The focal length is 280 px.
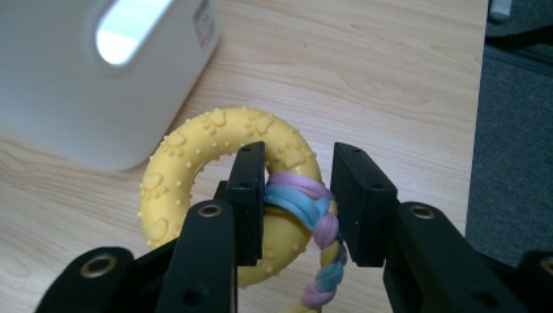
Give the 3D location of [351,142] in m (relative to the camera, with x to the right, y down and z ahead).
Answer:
(0.060, -0.011, 0.226)

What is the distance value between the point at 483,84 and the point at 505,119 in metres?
0.149

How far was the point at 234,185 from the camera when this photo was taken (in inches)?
2.94

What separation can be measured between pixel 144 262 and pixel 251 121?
67mm

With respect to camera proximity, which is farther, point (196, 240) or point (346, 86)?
point (346, 86)

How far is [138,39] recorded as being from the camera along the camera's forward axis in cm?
15.5

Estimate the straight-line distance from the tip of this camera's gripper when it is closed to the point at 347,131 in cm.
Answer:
13.1

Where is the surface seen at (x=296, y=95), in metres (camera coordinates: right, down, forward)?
(0.018, -0.052, 0.243)

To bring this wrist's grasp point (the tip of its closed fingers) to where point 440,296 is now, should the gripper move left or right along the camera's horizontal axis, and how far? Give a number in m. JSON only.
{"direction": "right", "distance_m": 0.020}

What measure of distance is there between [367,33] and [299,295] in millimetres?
236

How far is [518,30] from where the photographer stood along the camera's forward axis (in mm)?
1096

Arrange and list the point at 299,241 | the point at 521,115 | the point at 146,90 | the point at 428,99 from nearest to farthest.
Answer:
the point at 299,241
the point at 146,90
the point at 428,99
the point at 521,115

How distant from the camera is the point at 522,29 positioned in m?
1.097

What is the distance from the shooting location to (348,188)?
85 mm

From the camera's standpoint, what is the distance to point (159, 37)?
16.9 centimetres

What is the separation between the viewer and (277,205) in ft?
0.307

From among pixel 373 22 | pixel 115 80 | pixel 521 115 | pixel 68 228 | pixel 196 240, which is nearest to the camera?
pixel 196 240

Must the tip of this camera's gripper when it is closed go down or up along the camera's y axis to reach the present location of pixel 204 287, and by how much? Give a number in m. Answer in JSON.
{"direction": "down", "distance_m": 0.016}

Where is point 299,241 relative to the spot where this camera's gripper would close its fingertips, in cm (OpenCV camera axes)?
(-0.1, 2.2, -1.8)

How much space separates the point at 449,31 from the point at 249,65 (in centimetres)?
19.3

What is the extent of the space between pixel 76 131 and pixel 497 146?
3.719ft

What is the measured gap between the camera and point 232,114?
11.7 centimetres

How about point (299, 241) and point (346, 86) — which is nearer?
point (299, 241)

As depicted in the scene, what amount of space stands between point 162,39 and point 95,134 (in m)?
0.069

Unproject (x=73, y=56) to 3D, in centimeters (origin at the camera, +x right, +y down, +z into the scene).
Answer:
(-8.8, -4.3, 12.2)

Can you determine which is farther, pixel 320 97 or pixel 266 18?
pixel 266 18

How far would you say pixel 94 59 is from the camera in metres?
0.132
